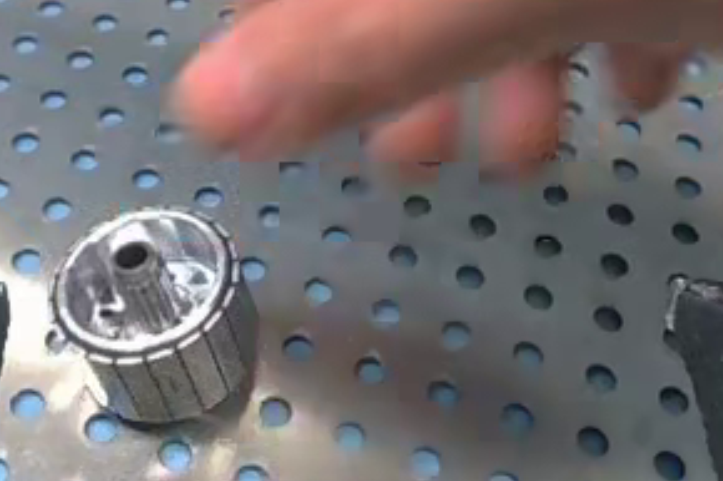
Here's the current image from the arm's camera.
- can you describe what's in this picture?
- a blurry hand reaches over a metal surface full of holes, with a ridged metallic cylinder standing on it.
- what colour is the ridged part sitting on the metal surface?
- silver grey
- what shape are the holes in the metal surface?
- round
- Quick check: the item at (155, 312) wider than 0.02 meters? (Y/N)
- Y
